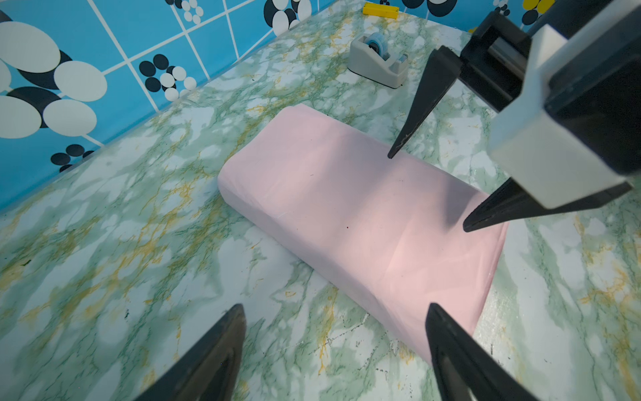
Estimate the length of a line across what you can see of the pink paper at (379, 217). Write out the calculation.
True size ≈ 27.4 cm
Opposite edges: (265, 127), (484, 300)
Size in the image = √((484 − 265)² + (300 − 127)²) = 279 px
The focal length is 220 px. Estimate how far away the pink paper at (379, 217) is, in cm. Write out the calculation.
Depth = focal length × true size / size in the image = 220 × 27.4 / 279 = 21.6 cm
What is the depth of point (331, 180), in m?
0.240
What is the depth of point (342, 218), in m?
0.218
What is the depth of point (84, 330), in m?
0.239
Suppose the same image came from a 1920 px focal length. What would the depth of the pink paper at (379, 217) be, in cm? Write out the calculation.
Depth = focal length × true size / size in the image = 1920 × 27.4 / 279 = 188.6 cm
